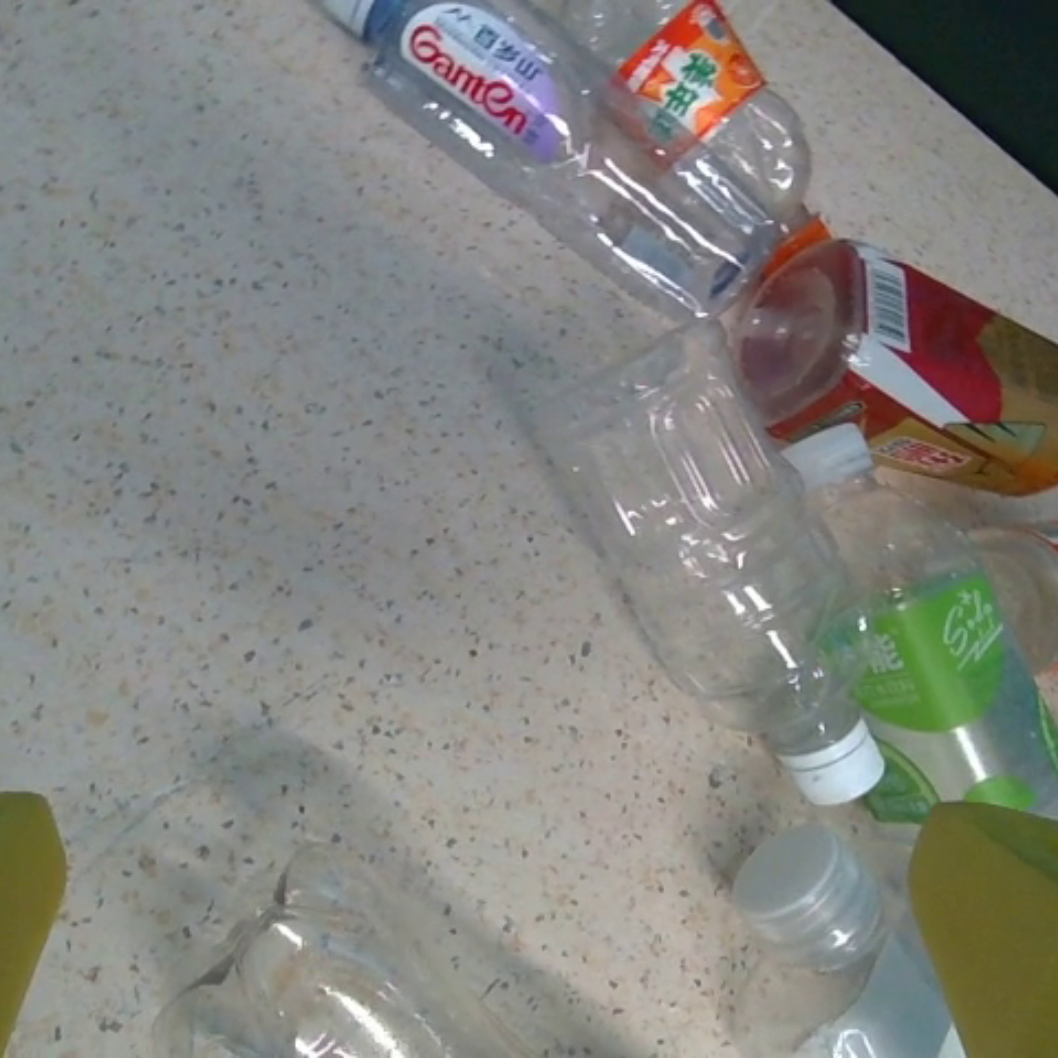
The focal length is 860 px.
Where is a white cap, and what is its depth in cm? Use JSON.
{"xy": [836, 772], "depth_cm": 27.3}
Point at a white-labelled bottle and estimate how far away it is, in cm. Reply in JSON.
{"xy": [488, 78], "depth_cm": 28.4}
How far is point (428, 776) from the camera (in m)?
0.256
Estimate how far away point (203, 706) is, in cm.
23.8
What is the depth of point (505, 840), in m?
0.259
